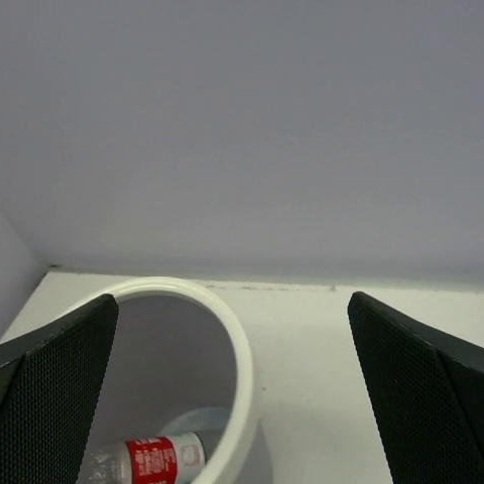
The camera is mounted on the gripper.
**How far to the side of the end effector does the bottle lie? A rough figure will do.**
left 7 centimetres

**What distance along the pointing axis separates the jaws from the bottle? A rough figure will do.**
2 centimetres

